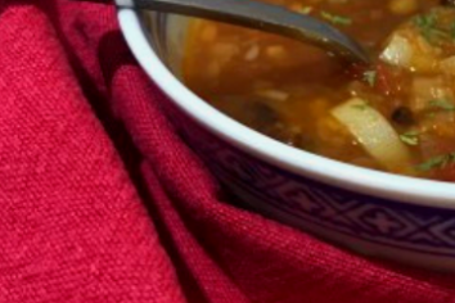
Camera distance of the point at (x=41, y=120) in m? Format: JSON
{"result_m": 0.290}
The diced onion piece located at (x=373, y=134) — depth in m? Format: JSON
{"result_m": 0.304}
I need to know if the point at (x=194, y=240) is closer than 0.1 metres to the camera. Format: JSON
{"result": false}
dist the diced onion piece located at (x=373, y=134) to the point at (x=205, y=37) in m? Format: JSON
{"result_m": 0.048}
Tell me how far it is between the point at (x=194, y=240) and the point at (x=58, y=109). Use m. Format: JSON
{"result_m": 0.034}
